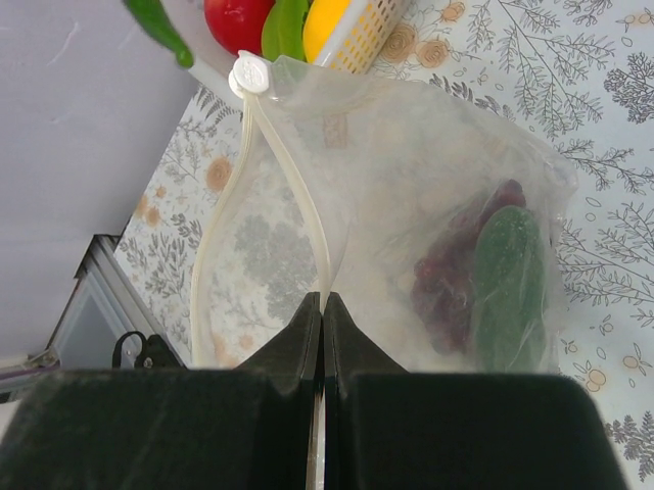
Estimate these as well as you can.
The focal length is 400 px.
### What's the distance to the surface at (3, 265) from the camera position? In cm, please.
about 58.2 centimetres

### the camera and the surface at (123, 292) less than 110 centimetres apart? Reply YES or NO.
YES

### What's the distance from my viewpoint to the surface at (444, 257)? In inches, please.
about 13.0 inches

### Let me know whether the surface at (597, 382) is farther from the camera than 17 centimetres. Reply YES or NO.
YES

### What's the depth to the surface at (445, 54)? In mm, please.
about 367 millimetres

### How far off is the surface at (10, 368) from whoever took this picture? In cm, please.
about 68.2 centimetres

